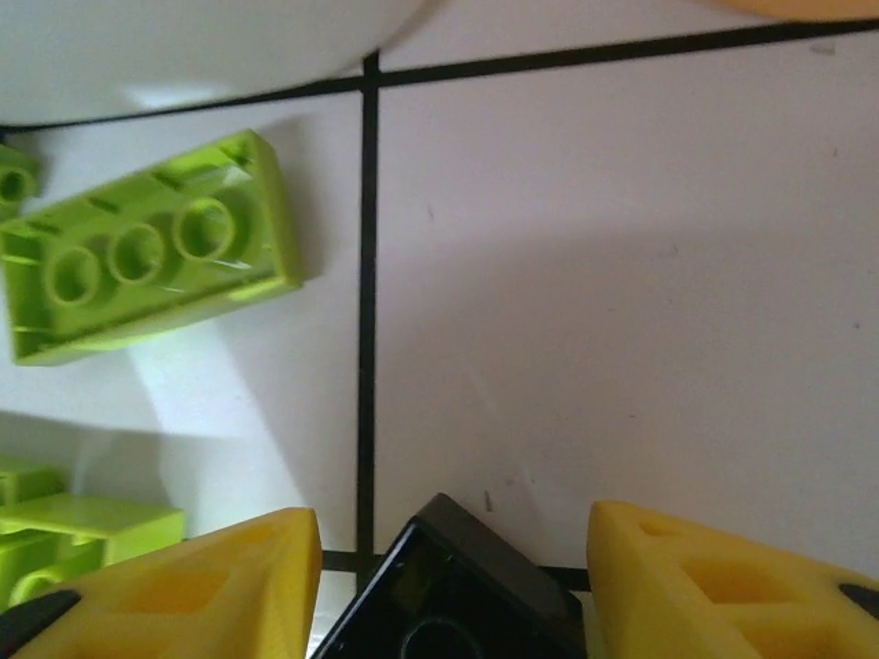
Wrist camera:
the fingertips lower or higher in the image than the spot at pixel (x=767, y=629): Higher.
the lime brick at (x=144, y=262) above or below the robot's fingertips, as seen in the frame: Above.
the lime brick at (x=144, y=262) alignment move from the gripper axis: 0.064 m to the left, 0.036 m up.
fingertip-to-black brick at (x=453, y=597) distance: 0.014 m.
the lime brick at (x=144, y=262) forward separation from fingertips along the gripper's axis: 0.039 m.
